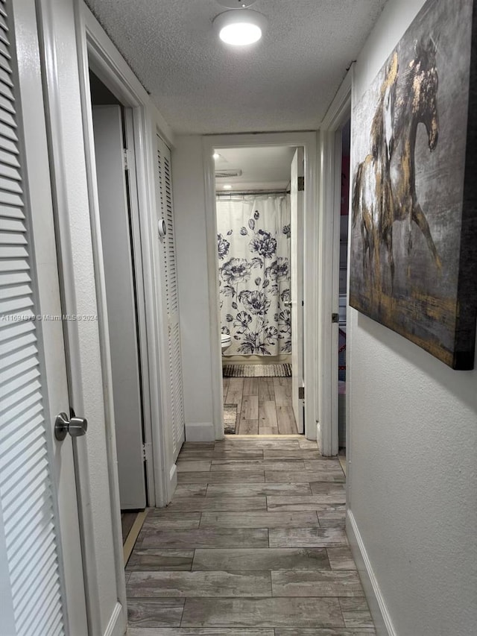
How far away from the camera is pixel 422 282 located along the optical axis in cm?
96

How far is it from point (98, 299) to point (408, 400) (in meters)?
0.99

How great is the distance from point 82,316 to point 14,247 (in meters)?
0.36

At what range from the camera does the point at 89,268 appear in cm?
129

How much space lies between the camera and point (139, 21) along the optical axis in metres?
1.37

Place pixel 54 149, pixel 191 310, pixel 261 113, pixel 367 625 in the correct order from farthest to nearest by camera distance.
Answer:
pixel 191 310, pixel 261 113, pixel 367 625, pixel 54 149

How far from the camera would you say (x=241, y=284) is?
4973mm

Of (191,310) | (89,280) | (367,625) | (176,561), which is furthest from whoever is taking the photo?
(191,310)

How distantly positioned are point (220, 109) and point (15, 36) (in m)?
1.48

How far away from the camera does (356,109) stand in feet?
5.36

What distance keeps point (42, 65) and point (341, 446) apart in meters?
2.72

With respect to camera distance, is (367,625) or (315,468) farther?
(315,468)

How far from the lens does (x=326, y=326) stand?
8.93 feet

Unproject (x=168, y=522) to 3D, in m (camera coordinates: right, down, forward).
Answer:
(-0.36, 1.06, 2.15)

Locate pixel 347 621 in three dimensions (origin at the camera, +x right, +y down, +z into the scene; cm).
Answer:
(41, 113, 155)

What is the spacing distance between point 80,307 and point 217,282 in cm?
181

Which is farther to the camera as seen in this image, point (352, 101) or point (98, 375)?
point (352, 101)

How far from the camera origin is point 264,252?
16.1ft

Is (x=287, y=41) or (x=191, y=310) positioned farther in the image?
(x=191, y=310)

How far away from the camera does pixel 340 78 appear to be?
1.87 metres

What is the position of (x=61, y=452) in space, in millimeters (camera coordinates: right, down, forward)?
(-467, 356, 1098)

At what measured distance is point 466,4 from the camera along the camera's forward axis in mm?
734

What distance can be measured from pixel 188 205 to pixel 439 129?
2.17m
